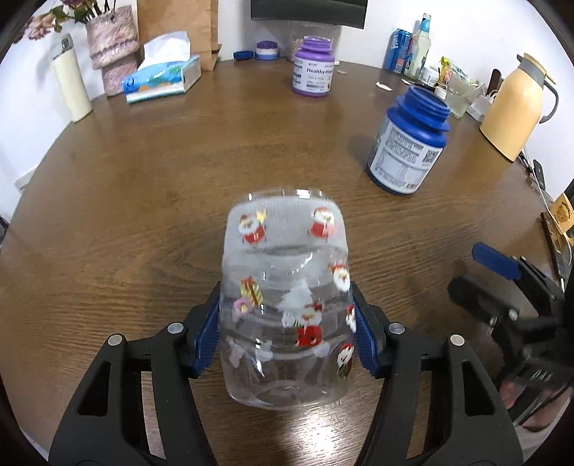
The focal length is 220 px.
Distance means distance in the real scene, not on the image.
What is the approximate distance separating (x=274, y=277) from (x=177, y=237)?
0.365ft

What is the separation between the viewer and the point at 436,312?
135 mm

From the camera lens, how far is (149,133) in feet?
0.785

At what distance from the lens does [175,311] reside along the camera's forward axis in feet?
0.422

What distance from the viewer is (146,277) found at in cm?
13.9

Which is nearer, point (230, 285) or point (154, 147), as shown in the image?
point (230, 285)

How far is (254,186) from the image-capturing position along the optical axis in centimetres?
19.0

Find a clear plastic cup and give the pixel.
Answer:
(287,298)

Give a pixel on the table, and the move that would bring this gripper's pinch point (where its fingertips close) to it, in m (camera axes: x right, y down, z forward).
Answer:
(179, 161), offset (-0.110, -0.104, 0.076)

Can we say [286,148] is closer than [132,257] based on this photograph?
No

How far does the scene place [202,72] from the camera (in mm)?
382

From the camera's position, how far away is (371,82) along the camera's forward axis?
0.399 meters

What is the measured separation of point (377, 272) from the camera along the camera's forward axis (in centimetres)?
15.3

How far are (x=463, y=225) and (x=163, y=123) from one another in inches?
15.81

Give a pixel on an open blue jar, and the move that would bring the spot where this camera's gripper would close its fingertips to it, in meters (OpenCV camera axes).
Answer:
[409,143], offset (0.101, -0.103, 0.018)

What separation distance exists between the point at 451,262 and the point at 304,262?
165 mm

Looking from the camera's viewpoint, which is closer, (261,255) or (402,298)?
(261,255)

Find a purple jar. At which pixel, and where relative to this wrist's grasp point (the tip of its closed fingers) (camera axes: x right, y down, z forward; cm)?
(314, 68), offset (4.4, -27.2, 13.4)

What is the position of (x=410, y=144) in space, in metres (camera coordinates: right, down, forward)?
(0.102, -0.068, 0.149)

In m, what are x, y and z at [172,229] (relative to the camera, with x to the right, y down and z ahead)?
(-0.090, 0.001, 0.163)

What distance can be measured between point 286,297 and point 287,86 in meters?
0.371
